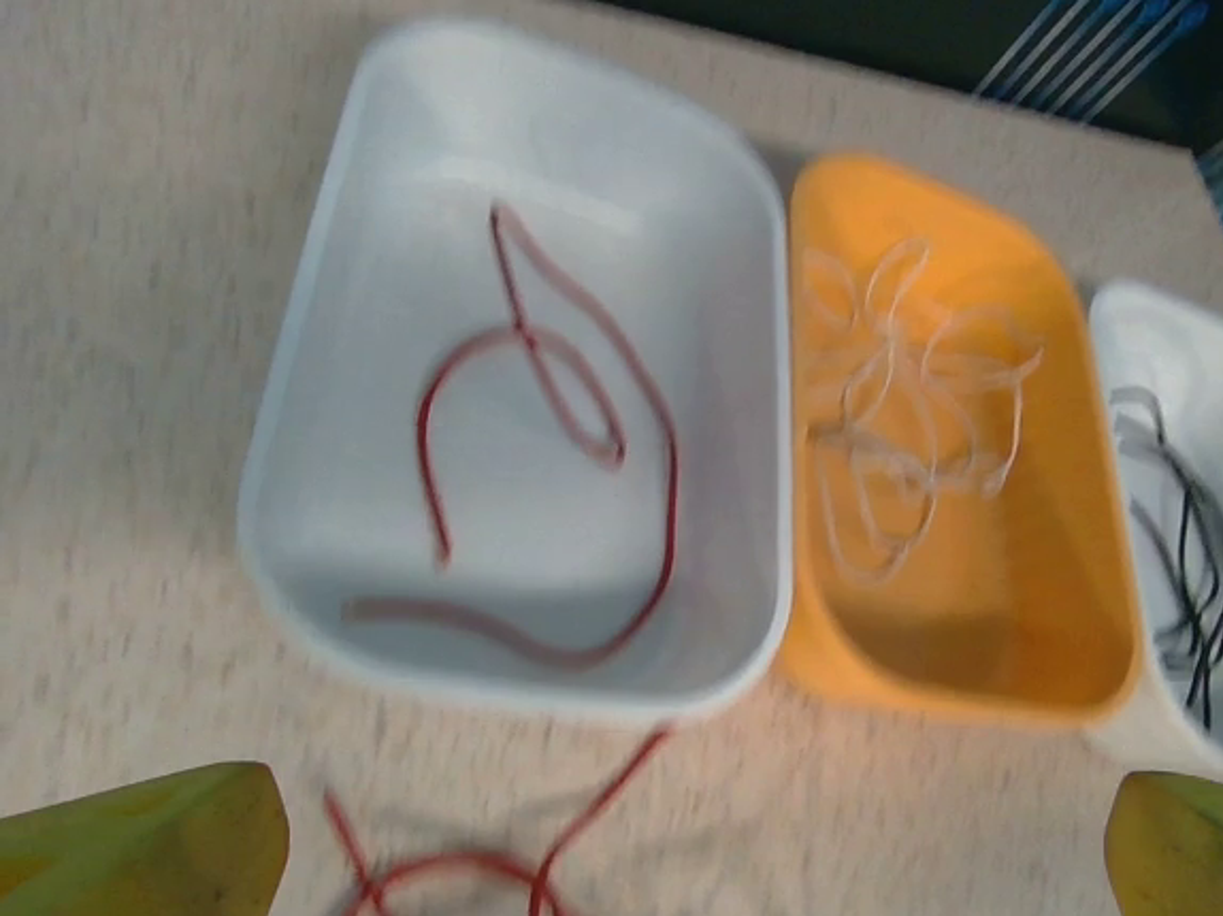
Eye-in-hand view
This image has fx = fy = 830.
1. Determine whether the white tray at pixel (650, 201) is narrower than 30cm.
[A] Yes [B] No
A
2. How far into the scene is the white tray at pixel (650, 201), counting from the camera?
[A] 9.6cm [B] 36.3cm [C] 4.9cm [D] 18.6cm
B
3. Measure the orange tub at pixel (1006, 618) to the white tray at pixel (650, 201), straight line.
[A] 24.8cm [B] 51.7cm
A
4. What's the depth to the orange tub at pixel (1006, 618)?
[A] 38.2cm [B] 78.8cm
A
